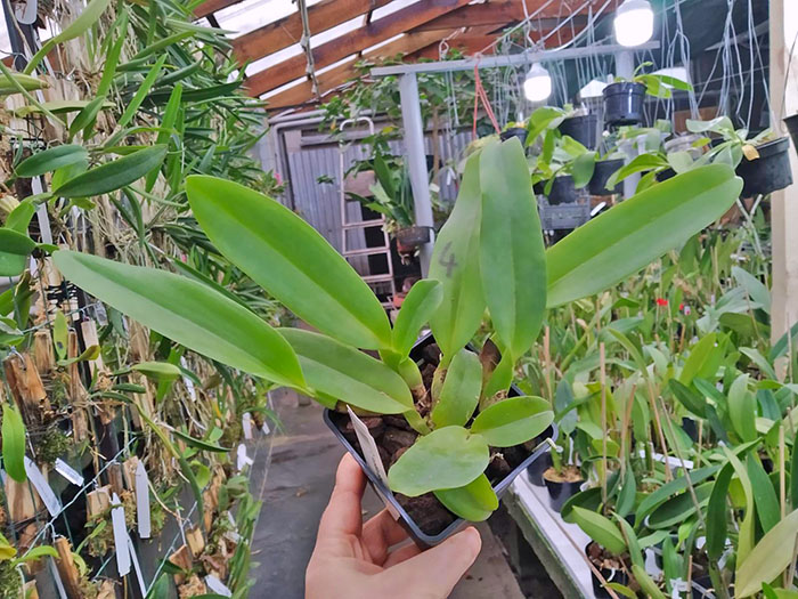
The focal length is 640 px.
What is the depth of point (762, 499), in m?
0.61
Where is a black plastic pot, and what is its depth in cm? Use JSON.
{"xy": [397, 506], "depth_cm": 44.2}
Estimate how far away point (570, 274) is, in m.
0.47
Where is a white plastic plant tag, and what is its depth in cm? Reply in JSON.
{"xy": [120, 536], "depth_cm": 74.1}
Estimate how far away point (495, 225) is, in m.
0.45
